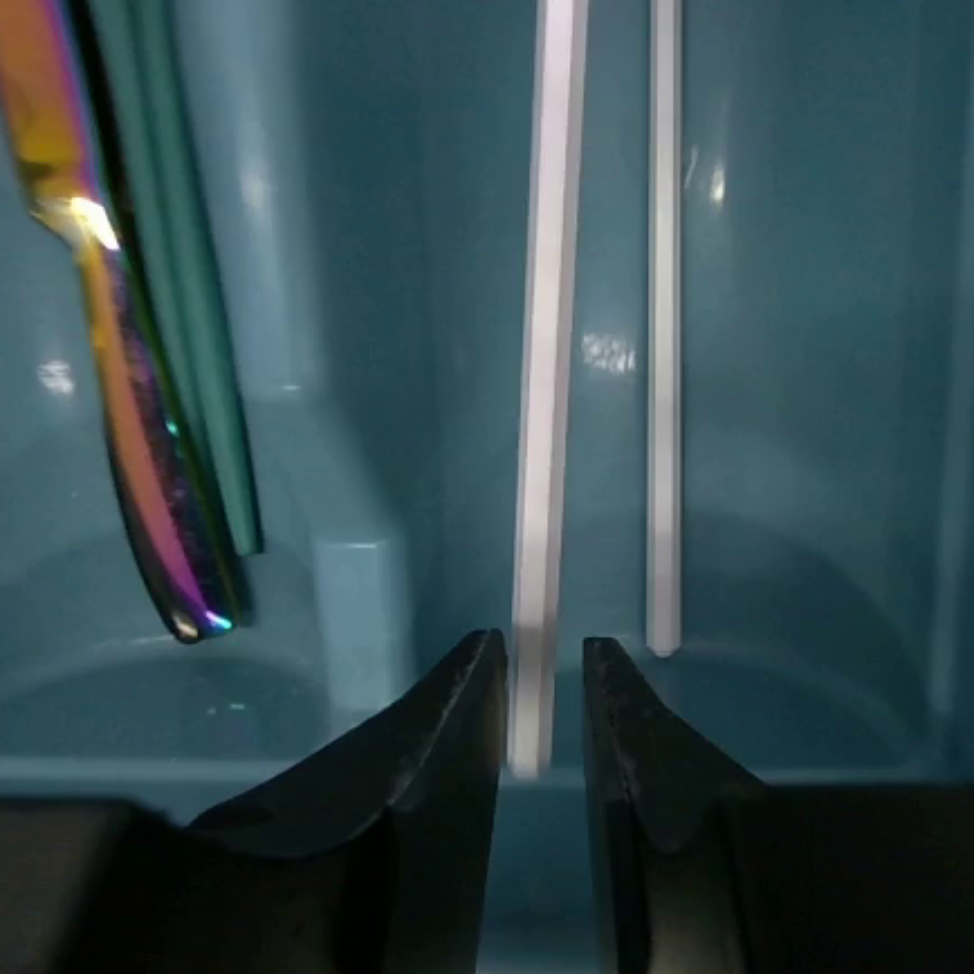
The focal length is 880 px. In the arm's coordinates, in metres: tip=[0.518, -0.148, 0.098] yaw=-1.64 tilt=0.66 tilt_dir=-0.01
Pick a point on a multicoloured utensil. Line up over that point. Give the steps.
Multicoloured utensil: pixel (182, 548)
Going straight down, the gripper lands at: (542, 652)
Offset right in the image: about -0.092 m
Offset up in the image: about 0.004 m
Image right, in the arm's axes = (cos(yaw), sin(yaw)) = (cos(-1.64), sin(-1.64)) = (-0.069, -0.998)
Image up, in the arm's axes = (-sin(yaw), cos(yaw)) = (0.998, -0.069)
Move = offset right * image right + offset up * image up = -0.092 * (-0.069, -0.998) + 0.004 * (0.998, -0.069) = (0.010, 0.092) m
Target = tip + move = (0.518, -0.148) + (0.010, 0.092) = (0.528, -0.056) m
Distance to move = sqrt(0.010^2 + 0.092^2) = 0.093 m
Already lined up (within 0.02 m)? 0.093 >= 0.02, so no
